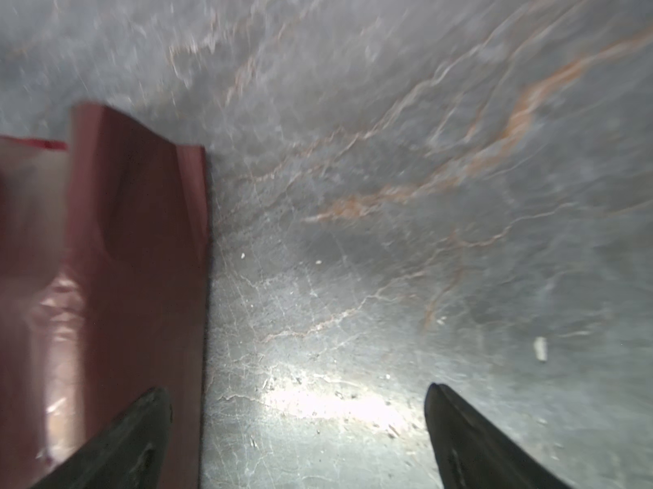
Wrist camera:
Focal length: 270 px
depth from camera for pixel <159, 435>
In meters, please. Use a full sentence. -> Looking through the camera, pixel <159, 435> is about 0.084 m away.
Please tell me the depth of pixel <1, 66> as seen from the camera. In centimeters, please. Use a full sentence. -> Pixel <1, 66> lies at roughly 22.0 cm from the camera.
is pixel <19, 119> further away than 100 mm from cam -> yes
